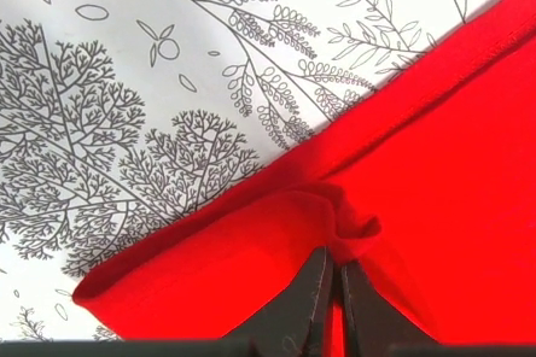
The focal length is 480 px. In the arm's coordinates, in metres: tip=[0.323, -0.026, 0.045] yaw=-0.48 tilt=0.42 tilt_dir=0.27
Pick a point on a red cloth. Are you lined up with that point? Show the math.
Red cloth: pixel (531, 191)
Going straight down, the gripper lands at: (321, 235)
Offset right in the picture ≈ 0.094 m
Offset up in the picture ≈ -0.007 m, ignoring height (the point only appears above the landing spot because of the viewpoint)
Picture right, in the arm's axes = (cos(yaw), sin(yaw)) = (cos(-0.48), sin(-0.48)) = (0.887, -0.462)
Picture up, in the arm's axes = (-sin(yaw), cos(yaw)) = (0.462, 0.887)
Move = offset right × picture right + offset up × picture up = 0.094 × (0.887, -0.462) + (-0.007) × (0.462, 0.887) = (0.080, -0.050) m
New position = tip + move = (0.323, -0.026) + (0.080, -0.050) = (0.403, -0.076) m
Distance to move = √(0.080² + (-0.050)²) = 0.094 m
Lined up (within 0.02 m)? 0.094 ≥ 0.02, so no
